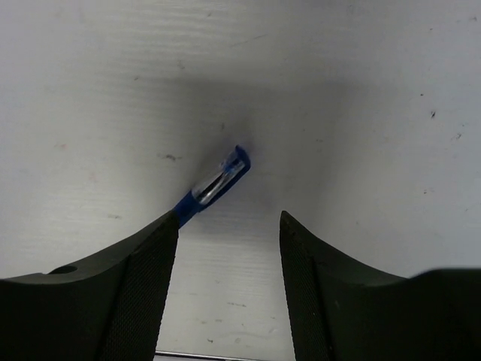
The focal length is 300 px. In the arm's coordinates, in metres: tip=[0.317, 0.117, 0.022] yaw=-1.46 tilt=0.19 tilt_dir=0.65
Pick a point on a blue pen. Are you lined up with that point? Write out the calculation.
Blue pen: pixel (211, 188)
Going straight down, the gripper lands at: (230, 204)
Offset right in the image ≈ -0.008 m
Offset up in the image ≈ 0.016 m
Image right, in the arm's axes = (cos(yaw), sin(yaw)) = (cos(-1.46), sin(-1.46)) = (0.111, -0.994)
Image up, in the arm's axes = (-sin(yaw), cos(yaw)) = (0.994, 0.111)
Move = offset right * image right + offset up * image up = -0.008 * (0.111, -0.994) + 0.016 * (0.994, 0.111) = (0.015, 0.010) m
Target = tip + move = (0.317, 0.117) + (0.015, 0.010) = (0.332, 0.127) m
Distance to move = sqrt(0.015^2 + 0.010^2) = 0.018 m
Lined up (within 0.02 m)? 0.018 < 0.02, so yes
